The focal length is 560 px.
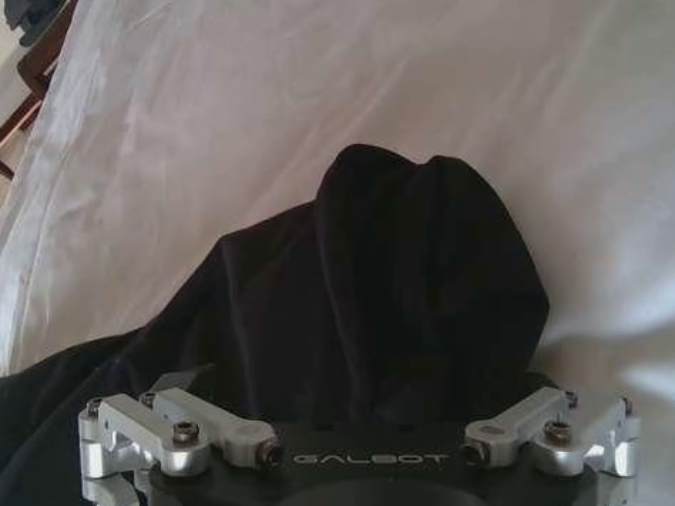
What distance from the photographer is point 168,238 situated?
16.19 inches

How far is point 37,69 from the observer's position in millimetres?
1612

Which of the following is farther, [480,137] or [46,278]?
[46,278]

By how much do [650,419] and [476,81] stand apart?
168 millimetres

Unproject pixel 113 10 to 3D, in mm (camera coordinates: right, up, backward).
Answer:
(-320, 346, -779)

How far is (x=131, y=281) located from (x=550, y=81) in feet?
1.06

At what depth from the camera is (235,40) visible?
460mm

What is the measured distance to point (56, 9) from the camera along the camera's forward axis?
9.490 feet

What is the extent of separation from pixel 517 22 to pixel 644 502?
0.689ft

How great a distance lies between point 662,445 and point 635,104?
113 millimetres

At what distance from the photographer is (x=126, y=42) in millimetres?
674

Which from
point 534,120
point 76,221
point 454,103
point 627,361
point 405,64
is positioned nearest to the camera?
point 627,361

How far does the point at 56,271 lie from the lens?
49.8 cm

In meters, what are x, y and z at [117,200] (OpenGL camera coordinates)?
(-0.196, 0.047, -0.489)

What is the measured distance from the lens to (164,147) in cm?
47.0

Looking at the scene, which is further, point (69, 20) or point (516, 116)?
point (69, 20)

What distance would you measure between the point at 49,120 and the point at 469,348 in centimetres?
85.8

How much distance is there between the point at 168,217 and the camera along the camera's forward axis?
422 mm

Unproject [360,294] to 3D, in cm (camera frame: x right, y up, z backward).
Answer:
(0.9, -1.5, -20.8)

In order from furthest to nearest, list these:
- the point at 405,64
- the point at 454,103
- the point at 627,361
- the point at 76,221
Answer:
the point at 76,221 > the point at 405,64 > the point at 454,103 > the point at 627,361

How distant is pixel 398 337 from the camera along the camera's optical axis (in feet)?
0.65

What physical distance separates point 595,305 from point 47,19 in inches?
133.72

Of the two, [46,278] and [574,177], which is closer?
[574,177]
